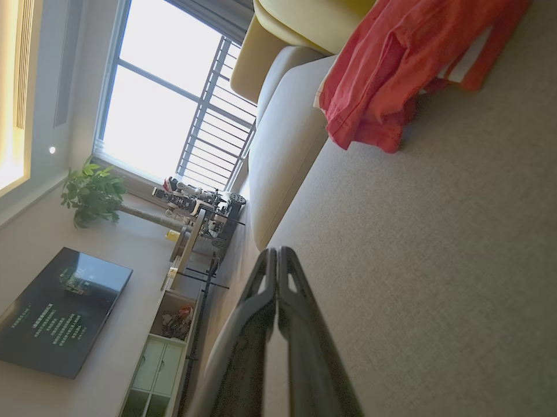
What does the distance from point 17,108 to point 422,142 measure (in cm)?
370.5

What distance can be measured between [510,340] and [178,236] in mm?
3478

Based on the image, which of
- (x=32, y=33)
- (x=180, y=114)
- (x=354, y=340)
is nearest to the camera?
(x=354, y=340)

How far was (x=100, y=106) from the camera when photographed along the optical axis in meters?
3.719

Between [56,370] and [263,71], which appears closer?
[56,370]

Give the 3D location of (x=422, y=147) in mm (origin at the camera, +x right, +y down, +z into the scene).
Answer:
(109, -45, 221)

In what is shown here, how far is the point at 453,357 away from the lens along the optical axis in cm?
14.5

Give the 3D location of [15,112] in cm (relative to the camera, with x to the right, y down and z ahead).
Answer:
(-252.7, -93.1, 269.4)

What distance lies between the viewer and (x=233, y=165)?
446.5cm

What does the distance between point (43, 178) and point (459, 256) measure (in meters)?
4.471

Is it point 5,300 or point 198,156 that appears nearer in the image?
point 5,300

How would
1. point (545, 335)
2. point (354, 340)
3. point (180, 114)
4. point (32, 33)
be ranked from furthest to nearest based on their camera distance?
point (180, 114) → point (32, 33) → point (354, 340) → point (545, 335)

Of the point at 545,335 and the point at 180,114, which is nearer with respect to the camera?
the point at 545,335

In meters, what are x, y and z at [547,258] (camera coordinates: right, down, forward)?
(0.122, 0.023, 0.126)

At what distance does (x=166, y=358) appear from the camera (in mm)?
2184

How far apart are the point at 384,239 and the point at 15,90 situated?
11.951 feet

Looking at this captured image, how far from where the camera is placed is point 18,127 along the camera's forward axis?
2768 mm

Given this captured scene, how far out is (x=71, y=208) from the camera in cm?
346.6

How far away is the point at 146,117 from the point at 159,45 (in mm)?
955

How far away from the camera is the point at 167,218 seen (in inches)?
152.06

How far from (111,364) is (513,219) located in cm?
299.3

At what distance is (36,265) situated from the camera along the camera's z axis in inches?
107.00

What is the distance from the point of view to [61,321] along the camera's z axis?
235.7 centimetres
